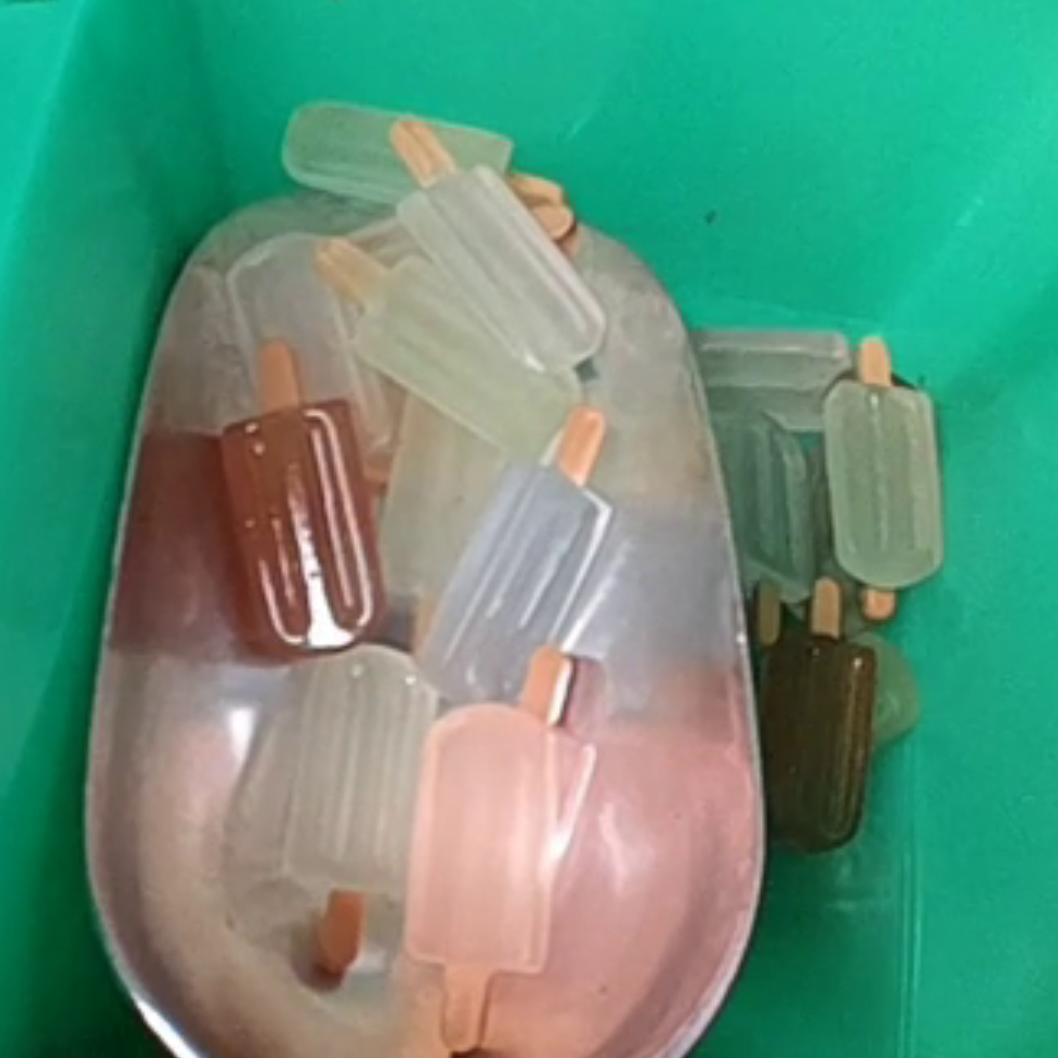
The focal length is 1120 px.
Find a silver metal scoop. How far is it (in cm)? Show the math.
Location: (260, 774)
Endpoints: (90, 778), (763, 861)
Size in pixels = √((763 − 90)² + (861 − 778)²) = 678 px
Actual size ≈ 6.6 cm
Distance = focal length × actual size ÷ size in pixels = 1120 × 6.6 ÷ 678 = 10.9 cm
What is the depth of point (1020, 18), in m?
0.099
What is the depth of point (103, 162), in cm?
8.8
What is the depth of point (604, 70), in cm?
11.9
